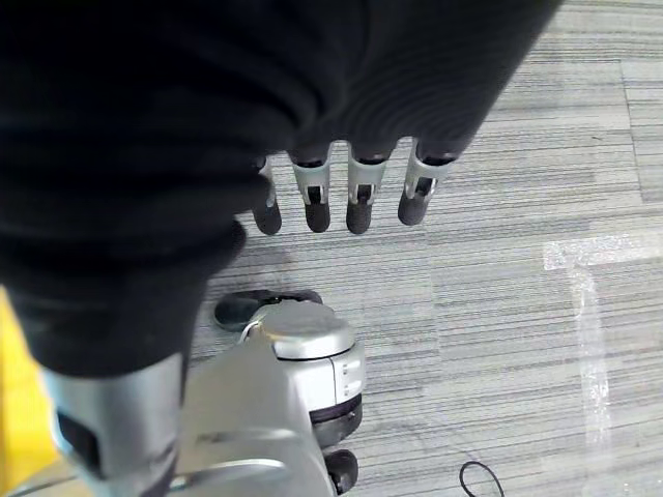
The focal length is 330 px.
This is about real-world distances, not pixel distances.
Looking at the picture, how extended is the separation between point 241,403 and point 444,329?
517mm

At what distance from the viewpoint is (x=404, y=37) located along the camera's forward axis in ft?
0.21

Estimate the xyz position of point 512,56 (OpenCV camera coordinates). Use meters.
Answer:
(0.043, -0.045, 0.071)

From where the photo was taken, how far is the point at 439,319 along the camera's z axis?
1.964 feet

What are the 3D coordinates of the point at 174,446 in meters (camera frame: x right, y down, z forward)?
(-0.033, 0.043, 0.078)

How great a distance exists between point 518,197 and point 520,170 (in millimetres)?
55

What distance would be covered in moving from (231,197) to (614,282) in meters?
0.84

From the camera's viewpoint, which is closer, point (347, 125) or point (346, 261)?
point (347, 125)

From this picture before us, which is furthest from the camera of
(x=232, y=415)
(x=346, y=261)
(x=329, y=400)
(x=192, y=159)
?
(x=346, y=261)

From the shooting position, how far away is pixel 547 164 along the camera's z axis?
652 mm

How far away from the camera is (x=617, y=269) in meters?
0.65

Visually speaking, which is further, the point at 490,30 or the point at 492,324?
the point at 492,324

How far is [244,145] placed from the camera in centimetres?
6.1

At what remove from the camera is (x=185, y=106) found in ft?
0.16

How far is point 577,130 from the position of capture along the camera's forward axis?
0.66 meters

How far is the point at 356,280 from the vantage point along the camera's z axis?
0.59 metres

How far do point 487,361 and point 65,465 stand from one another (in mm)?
647
